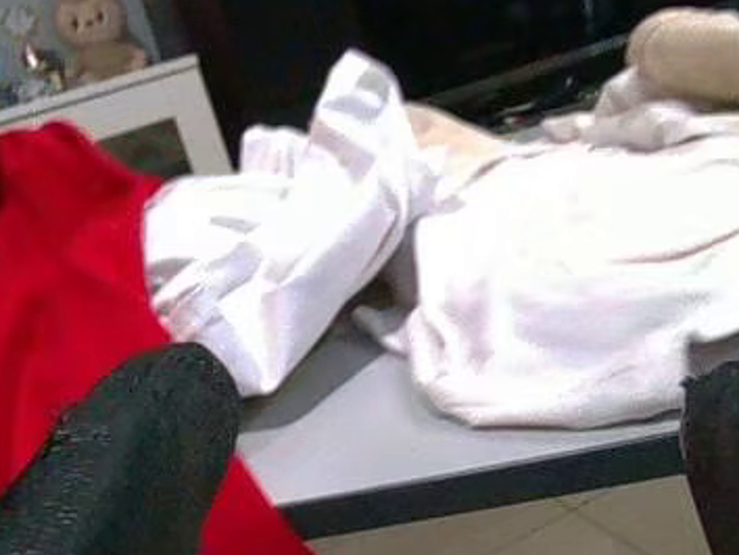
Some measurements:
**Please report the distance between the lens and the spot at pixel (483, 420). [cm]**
It's about 30.4 cm away.

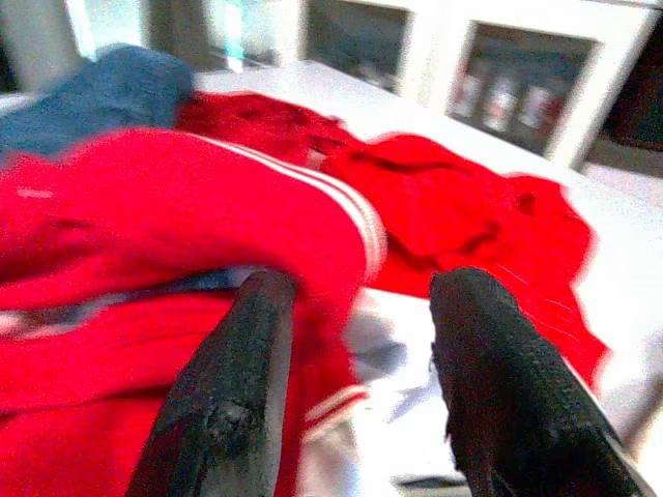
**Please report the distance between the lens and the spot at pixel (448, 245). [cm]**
It's about 27.3 cm away.

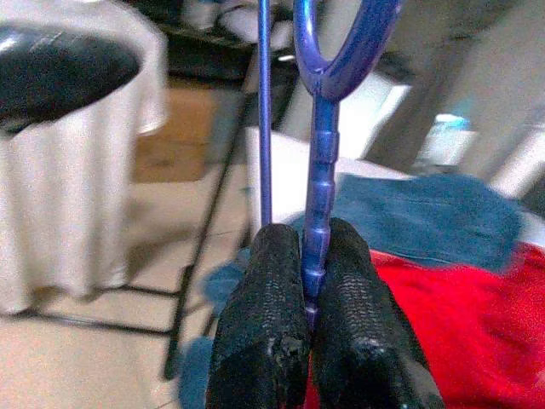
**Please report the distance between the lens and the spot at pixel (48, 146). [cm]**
It's about 71.9 cm away.

